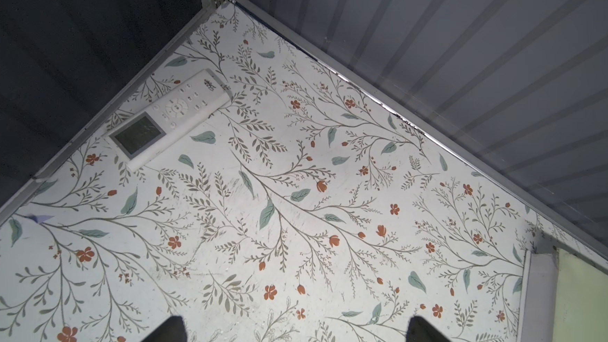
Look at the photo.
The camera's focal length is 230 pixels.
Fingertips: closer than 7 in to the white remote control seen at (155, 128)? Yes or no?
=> no
